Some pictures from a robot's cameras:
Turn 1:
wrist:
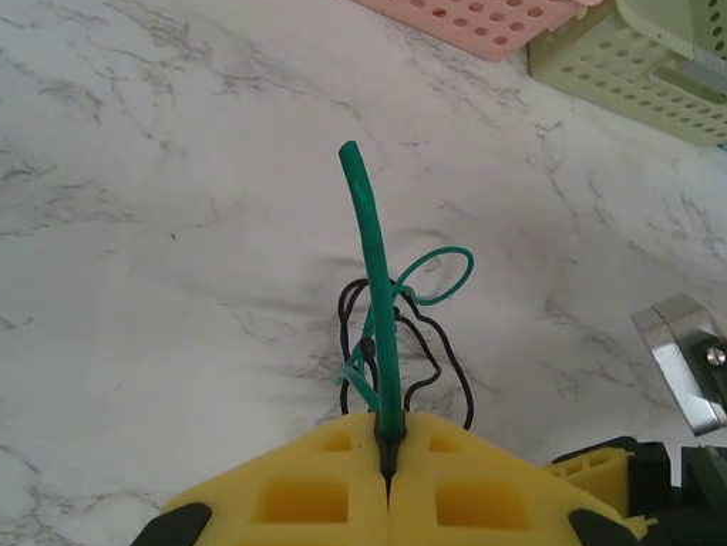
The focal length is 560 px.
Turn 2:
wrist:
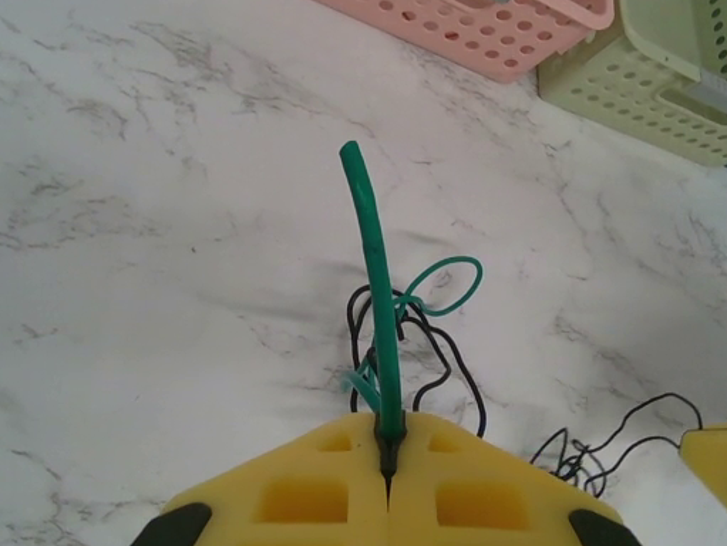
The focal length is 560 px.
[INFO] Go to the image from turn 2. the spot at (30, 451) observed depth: 21.2cm
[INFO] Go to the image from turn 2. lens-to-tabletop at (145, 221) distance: 25.1cm
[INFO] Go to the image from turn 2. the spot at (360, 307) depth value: 28.5cm
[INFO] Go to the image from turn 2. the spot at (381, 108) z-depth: 32.3cm
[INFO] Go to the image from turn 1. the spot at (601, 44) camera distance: 33.0cm
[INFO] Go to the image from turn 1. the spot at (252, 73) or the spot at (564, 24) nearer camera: The spot at (252, 73)
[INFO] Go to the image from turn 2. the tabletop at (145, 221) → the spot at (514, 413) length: 21.6cm
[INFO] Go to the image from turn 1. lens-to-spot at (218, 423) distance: 24.0cm
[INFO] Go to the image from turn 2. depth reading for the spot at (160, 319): 24.3cm
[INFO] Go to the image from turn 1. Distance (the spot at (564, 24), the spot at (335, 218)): 19.5cm
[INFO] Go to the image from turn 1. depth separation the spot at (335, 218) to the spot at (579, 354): 5.2cm
